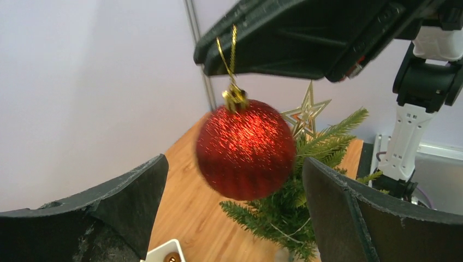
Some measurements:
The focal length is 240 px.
Could you tell me whether the red glitter ball would fit into a gap 9.4 centimeters wide? True or false? -> True
Please determine how far apart the red glitter ball seen at x=245, y=143 and the gold star seen at x=301, y=115 are. -> 21.9 centimeters
Tell me which of the red glitter ball and the gold star sits nearer to the lens. -> The red glitter ball
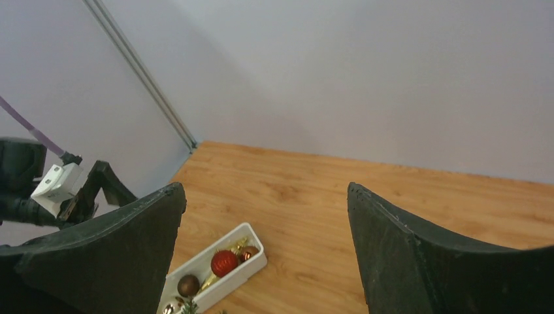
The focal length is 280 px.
Please determine how far apart the red glitter ball seen at x=224, y=260 and the white tray seen at x=195, y=267 are. -> 9.8 centimeters
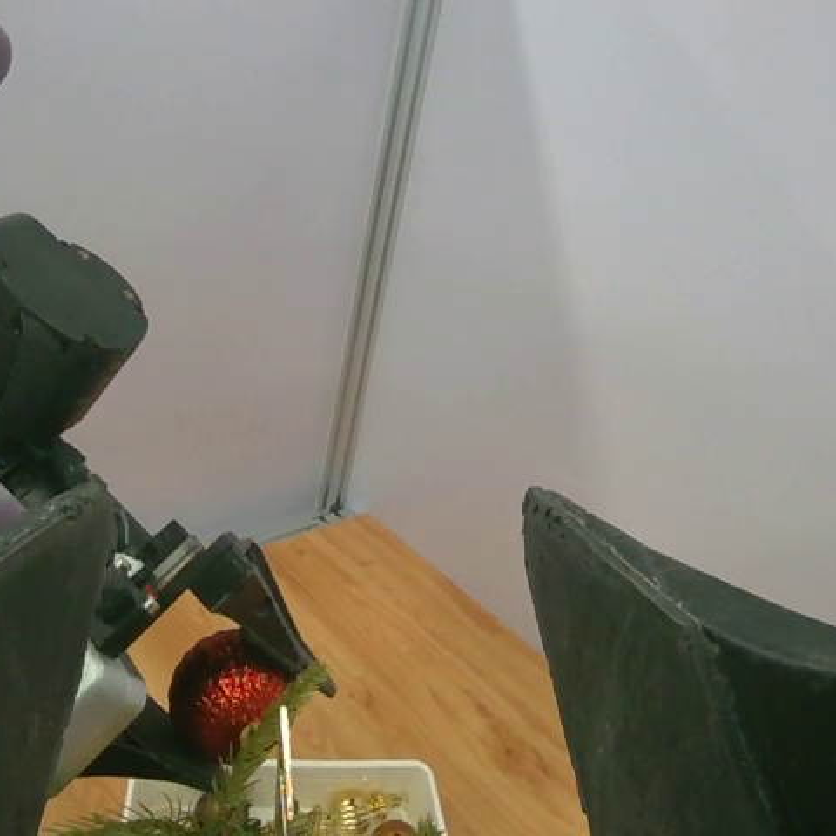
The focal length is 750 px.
Please determine how far apart the white tray seen at x=321, y=775 and the red glitter bauble seen at x=229, y=683 are. -> 43.1 centimeters
